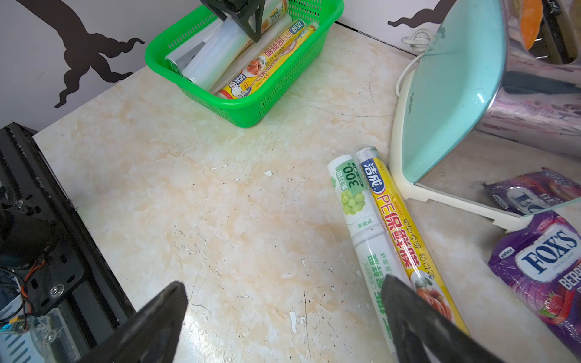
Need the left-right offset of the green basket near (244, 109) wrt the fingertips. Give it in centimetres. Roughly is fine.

To be in line with the green basket near (244, 109), the fingertips should slide 7 centimetres left.

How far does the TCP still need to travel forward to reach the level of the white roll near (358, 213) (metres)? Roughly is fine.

Depth-wise, along the approach, the white roll near (358, 213) lies in front of the fingers by 0.16 metres.

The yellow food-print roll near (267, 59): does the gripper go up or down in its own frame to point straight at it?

In gripper coordinates, pointing straight at the yellow food-print roll near (267, 59) requires the gripper to move up.

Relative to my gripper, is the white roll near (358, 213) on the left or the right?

To bring the tool in line with the white roll near (358, 213), nudge it right.

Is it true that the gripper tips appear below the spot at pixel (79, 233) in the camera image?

Yes.

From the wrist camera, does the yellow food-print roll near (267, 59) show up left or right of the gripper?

The yellow food-print roll near (267, 59) lies to the gripper's left.

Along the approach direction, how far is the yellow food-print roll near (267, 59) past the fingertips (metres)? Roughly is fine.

In the gripper's forward direction, the gap from the tips to the yellow food-print roll near (267, 59) measures 0.43 metres.

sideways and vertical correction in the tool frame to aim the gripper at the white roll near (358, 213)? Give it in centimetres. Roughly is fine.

The sideways and vertical offset from the gripper's axis to the white roll near (358, 213) is 10 centimetres right and 8 centimetres down.

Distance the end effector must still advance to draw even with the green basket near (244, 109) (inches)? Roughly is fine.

The fingertips would draw even with the green basket near (244, 109) after a forward move of 11 inches.

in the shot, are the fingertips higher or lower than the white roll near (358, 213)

In the shot, the fingertips appear lower than the white roll near (358, 213).

